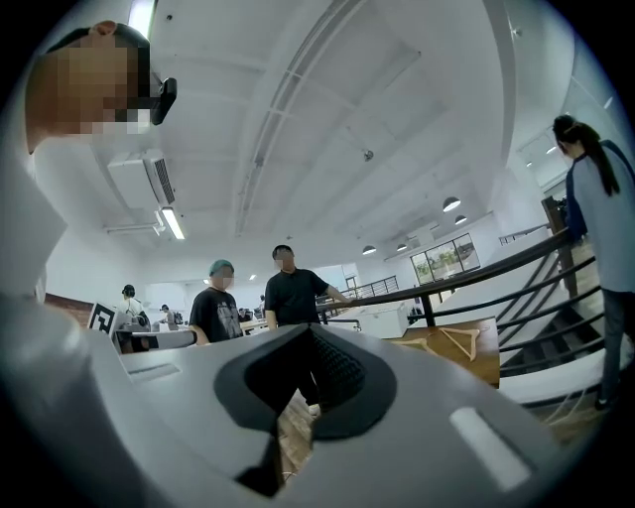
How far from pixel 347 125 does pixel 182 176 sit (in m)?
3.106

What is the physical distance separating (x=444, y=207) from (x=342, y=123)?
3.142m

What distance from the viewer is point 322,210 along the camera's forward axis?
4.656 m

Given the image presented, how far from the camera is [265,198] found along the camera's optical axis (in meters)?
3.515

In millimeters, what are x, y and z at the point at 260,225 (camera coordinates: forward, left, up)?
(4580, 1715, 813)

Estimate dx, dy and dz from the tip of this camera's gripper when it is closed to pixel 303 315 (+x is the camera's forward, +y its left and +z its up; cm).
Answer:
(125.5, 10.3, -55.0)

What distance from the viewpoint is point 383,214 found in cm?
529.7

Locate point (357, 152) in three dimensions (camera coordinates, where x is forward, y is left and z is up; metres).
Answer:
(2.749, -0.895, 2.066)

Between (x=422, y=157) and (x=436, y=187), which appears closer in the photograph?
(x=422, y=157)

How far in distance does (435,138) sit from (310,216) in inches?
159.22

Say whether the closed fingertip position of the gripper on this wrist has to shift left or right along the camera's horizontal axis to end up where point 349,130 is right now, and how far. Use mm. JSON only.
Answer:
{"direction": "right", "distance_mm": 631}

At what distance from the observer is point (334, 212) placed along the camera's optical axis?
15.924 ft

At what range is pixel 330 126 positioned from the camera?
2.111 metres

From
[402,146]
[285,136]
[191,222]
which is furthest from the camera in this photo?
[191,222]

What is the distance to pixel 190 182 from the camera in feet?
7.423

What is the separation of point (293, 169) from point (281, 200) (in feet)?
3.428

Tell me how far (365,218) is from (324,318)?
4.422 meters

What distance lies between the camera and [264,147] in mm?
2075

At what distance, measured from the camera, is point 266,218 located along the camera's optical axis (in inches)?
170.39

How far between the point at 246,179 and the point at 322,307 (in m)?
2.583

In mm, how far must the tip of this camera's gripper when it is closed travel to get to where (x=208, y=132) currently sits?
2792

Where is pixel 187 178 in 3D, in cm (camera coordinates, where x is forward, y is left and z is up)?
(214.7, 238.2, 137.0)

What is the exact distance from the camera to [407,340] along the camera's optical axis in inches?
30.81

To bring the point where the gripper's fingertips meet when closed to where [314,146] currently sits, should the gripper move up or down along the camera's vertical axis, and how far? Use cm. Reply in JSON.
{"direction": "up", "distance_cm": 198.9}

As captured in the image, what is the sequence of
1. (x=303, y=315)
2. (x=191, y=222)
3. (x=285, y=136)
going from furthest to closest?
(x=191, y=222) > (x=285, y=136) > (x=303, y=315)

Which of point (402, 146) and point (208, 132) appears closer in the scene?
point (208, 132)

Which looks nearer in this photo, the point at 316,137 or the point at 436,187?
the point at 316,137
